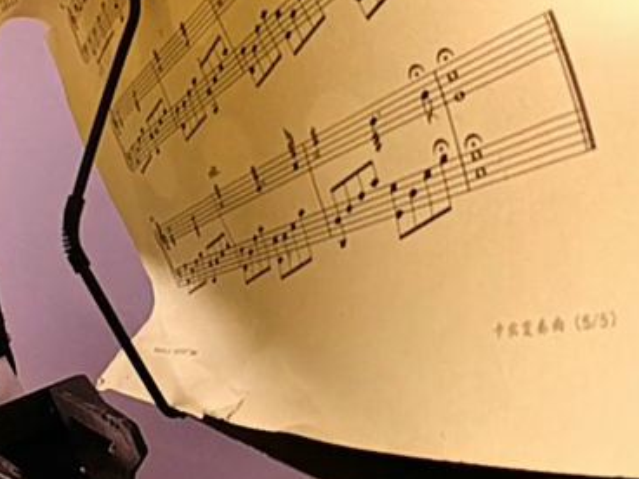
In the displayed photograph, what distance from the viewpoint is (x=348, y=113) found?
0.408 feet

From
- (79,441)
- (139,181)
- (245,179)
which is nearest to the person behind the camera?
(245,179)

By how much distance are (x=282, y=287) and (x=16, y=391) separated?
204mm

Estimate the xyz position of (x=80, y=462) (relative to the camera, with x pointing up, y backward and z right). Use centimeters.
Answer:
(-11.2, -26.2, -11.8)

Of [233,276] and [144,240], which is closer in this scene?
[233,276]

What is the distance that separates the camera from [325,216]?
0.14 meters

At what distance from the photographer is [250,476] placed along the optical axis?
768 millimetres

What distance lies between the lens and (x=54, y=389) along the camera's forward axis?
0.869 feet

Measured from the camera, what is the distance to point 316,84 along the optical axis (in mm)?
128

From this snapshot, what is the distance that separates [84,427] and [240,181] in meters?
0.16

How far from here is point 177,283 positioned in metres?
0.21

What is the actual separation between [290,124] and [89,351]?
1.911 ft

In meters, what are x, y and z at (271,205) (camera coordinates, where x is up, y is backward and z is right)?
(0.009, -0.152, -0.012)

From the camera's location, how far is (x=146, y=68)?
0.17 m

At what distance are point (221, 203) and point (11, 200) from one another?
1.671 feet

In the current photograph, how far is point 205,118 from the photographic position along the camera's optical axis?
6.39 inches

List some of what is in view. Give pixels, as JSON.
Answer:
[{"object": "yellow sheets", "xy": [412, 174]}]

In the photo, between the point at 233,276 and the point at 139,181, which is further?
the point at 139,181
